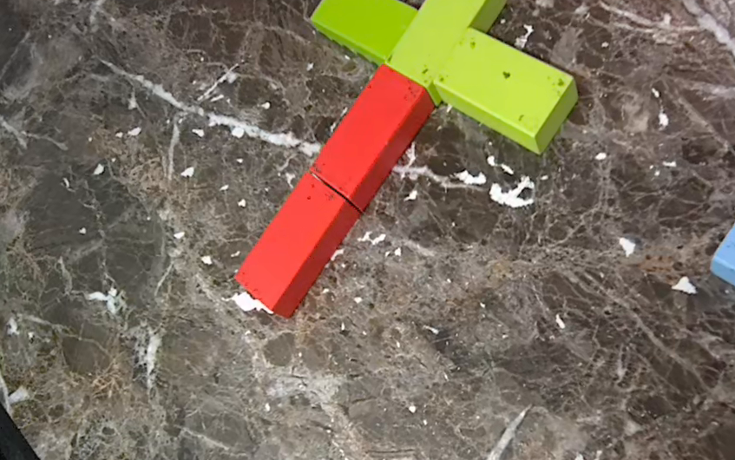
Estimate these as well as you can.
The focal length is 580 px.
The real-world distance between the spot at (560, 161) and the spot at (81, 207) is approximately 11 inches.
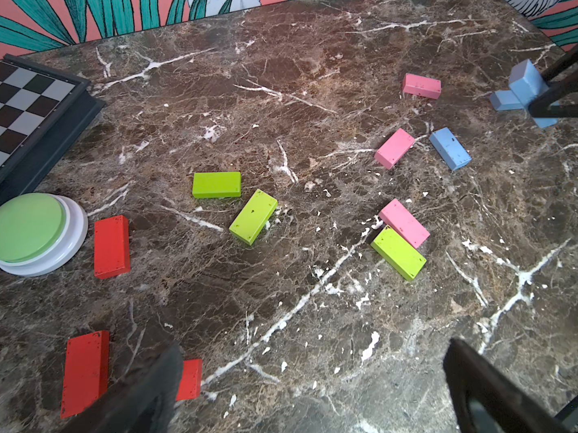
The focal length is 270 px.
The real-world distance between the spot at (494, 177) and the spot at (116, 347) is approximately 20 inches.
